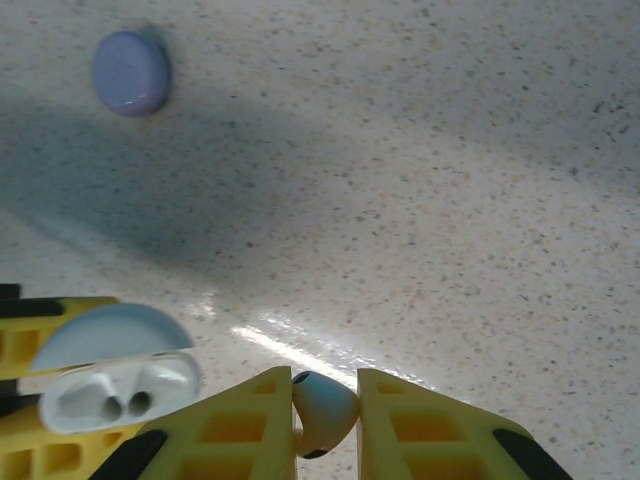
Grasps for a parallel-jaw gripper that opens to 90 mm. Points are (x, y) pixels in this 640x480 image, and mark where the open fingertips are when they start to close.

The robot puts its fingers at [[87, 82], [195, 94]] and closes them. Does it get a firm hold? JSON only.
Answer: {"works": true}

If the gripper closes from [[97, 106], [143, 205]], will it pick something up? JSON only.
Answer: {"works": false, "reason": "misses"}

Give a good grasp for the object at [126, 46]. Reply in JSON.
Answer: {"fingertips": [[124, 133], [156, 22]]}

